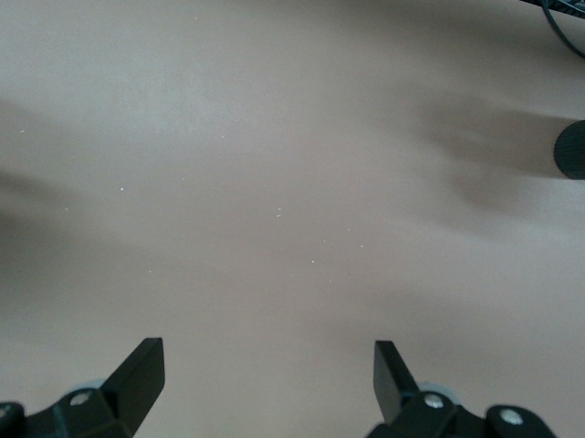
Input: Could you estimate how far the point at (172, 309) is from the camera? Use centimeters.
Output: Approximately 62.3 centimetres.
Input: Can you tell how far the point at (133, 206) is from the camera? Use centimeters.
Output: Approximately 60.4 centimetres.
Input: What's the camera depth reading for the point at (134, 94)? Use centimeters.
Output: Approximately 58.4 centimetres.
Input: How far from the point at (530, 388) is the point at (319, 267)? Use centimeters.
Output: Approximately 43.0 centimetres.
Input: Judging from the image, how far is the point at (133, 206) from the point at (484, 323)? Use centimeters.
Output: Approximately 62.9 centimetres.
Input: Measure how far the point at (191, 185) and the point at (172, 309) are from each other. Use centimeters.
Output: Approximately 21.8 centimetres.
